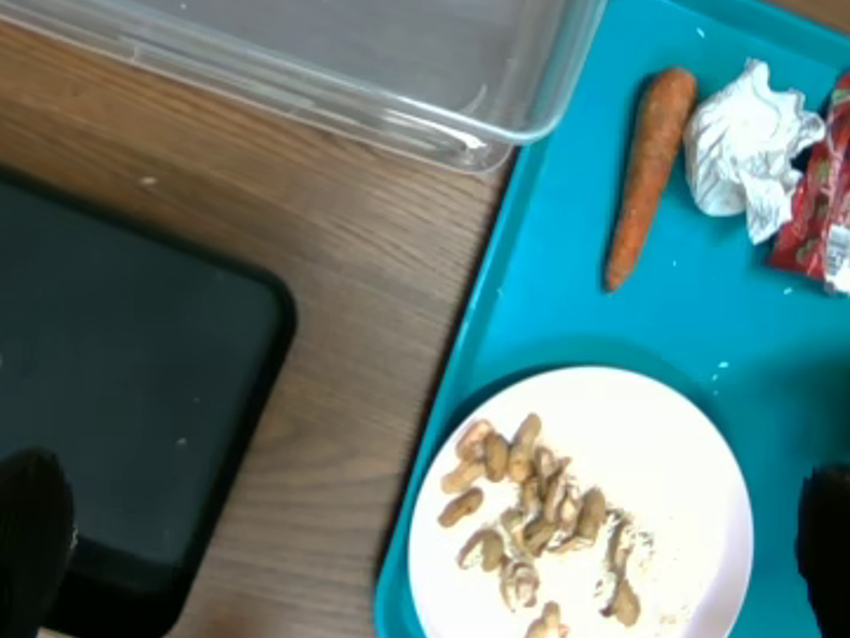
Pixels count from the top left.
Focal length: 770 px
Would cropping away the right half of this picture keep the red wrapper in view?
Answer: no
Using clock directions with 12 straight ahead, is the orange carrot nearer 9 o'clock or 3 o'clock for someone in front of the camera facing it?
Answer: 9 o'clock
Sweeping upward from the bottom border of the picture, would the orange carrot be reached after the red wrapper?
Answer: yes
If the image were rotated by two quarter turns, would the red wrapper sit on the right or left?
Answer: left
